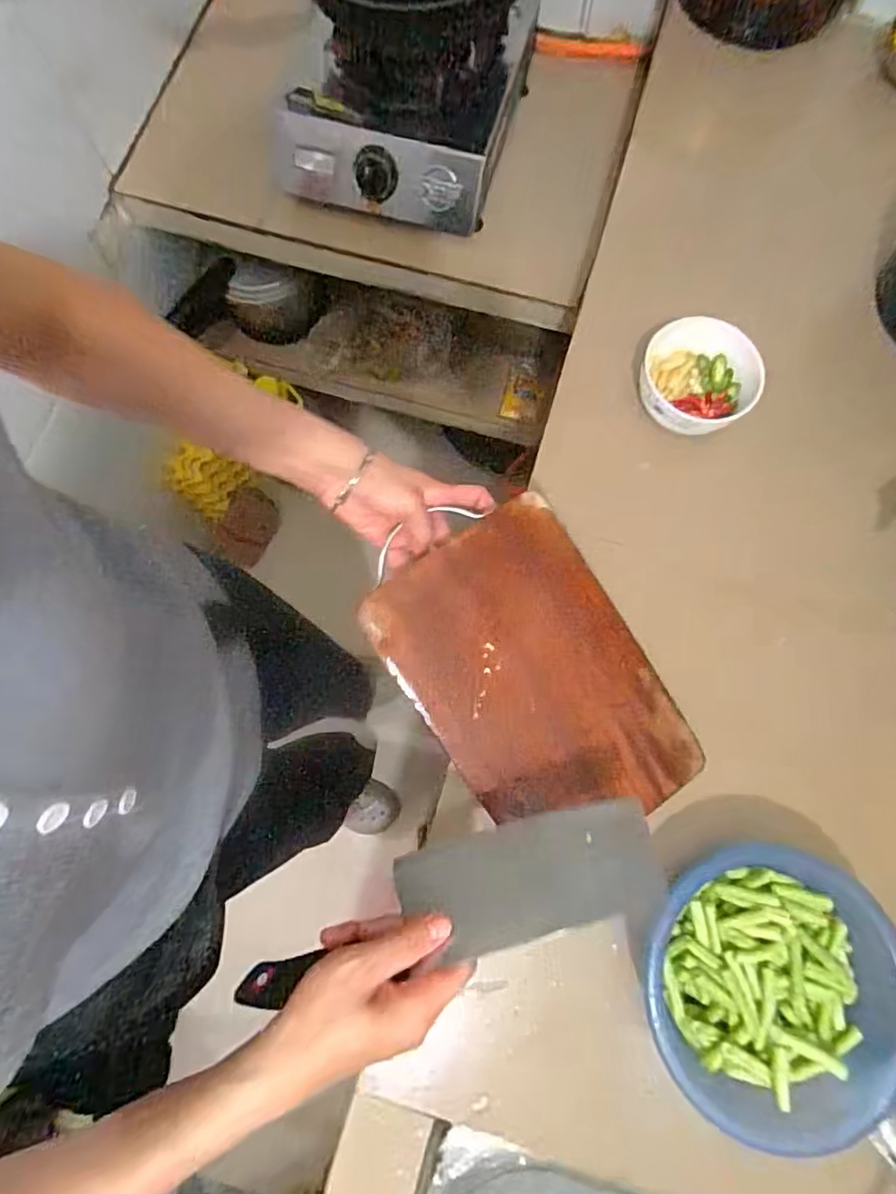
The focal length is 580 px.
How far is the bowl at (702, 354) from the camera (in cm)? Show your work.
Edges: (637, 378), (765, 378)
True span ≈ 12.5 cm
Span in the image = 765 − 637 = 128 px
Distance from the camera = focal length × true span ÷ span in the image = 580 × 12.5 ÷ 128 = 56.6 cm
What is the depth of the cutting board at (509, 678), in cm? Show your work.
Edges: (463, 528), (648, 814)
True span ≈ 27.2 cm
Span in the image = √((648 − 463)² + (814 − 528)²) = 341 px
Distance from the camera = focal length × true span ÷ span in the image = 580 × 27.2 ÷ 341 = 46.3 cm
